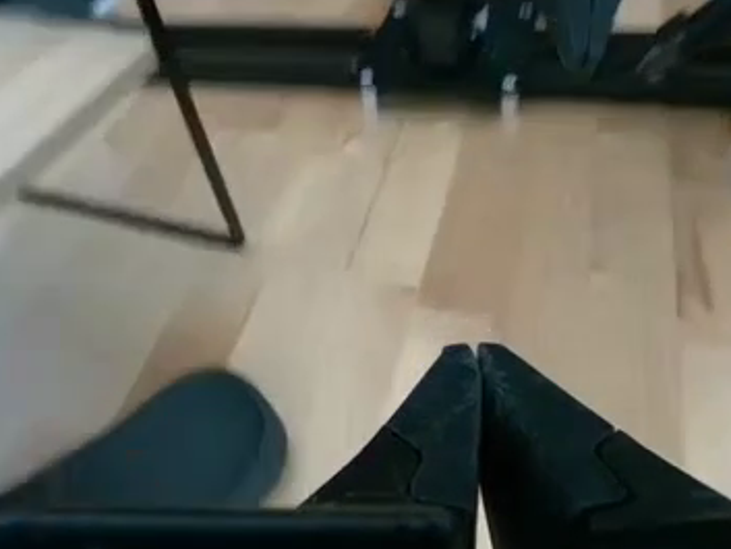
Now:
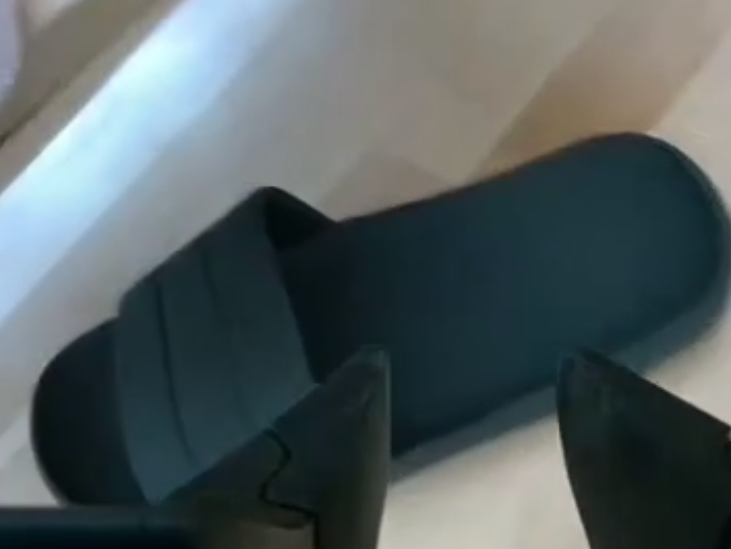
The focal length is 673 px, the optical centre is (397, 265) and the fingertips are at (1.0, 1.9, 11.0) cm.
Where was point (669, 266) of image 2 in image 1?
[240, 446]
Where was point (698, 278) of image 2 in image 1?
[254, 446]
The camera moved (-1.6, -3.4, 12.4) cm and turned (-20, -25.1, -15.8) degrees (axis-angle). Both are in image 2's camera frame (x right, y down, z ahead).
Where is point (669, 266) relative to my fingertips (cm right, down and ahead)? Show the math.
Same point in image 1: (240, 446)
Lens distortion: small
Without the rotation = (240, 446) rotated by (20, 25.1, 15.8) degrees = (530, 198)
Disparity in x = 530 - 669 = -139 px
Pixels from centre = 530 - 397 = 133 px
Depth = (focal length × move right - pixels from centre × move ahead) / disparity = (673 × (-1.6) - 133 × 12.4) / (-139) = (-1076.8 - 1649.2) / (-139) = -2726 / (-139) = 19.6 cm
Right of the camera = (x - centre x) × depth / focal length = (669 - 397) × 19.6 / 673 = 7.9 cm
Down from the camera = (y - centre y) × depth / focal length = (266 - 265) × 19.6 / 673 = 0.0 cm
Offset = (right, down, depth) - fingertips = (7.9, 0.0, 19.6) - (1.0, 1.9, 11.0) = (6.9, -1.9, 8.6) cm
Would the fingertips close on that exact spot? no
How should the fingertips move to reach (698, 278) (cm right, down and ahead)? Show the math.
Same point in image 1: (254, 446)
Lens distortion: small
Without the rotation = (254, 446) rotated by (20, 25.1, 15.8) degrees = (542, 202)
Disparity in x = 542 - 698 = -156 px
Pixels from centre = 542 - 397 = 145 px
Depth = (focal length × move right - pixels from centre × move ahead) / disparity = (673 × (-1.6) - 145 × 12.4) / (-156) = (-1076.8 - 1798) / (-156) = -2874.8 / (-156) = 18.4 cm
Right of the camera = (x - centre x) × depth / focal length = (698 - 397) × 18.4 / 673 = 8.2 cm
Down from the camera = (y - centre y) × depth / focal length = (278 - 265) × 18.4 / 673 = 0.4 cm
Offset = (right, down, depth) - fingertips = (8.2, 0.4, 18.4) - (1.0, 1.9, 11.0) = (7.2, -1.5, 7.4) cm
Would the fingertips close on that exact spot? no
